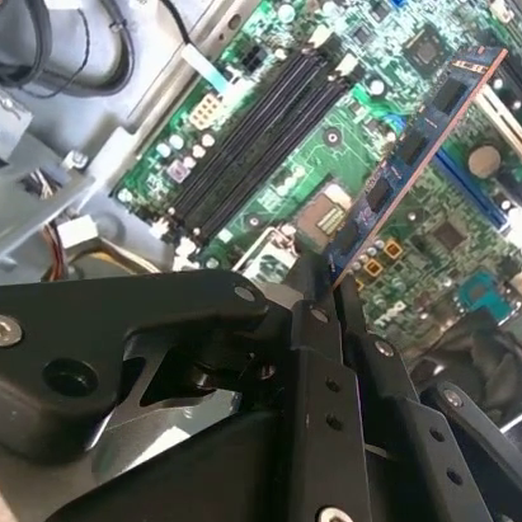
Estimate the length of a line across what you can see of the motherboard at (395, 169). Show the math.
Real size: about 23.4 cm
Edges: (235, 35), (515, 270)
Size in the image = sqrt((515 - 235)^2 + (270 - 35)^2) = 366 px
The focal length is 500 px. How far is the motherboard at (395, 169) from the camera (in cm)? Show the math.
Depth = focal length * real size / size in the image = 500 * 23.4 / 366 = 32.0 cm
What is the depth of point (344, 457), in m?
0.075
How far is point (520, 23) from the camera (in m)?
0.284
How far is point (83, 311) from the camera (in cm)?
8.1
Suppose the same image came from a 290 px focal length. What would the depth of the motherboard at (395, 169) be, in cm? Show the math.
Depth = focal length * real size / size in the image = 290 * 23.4 / 366 = 18.5 cm
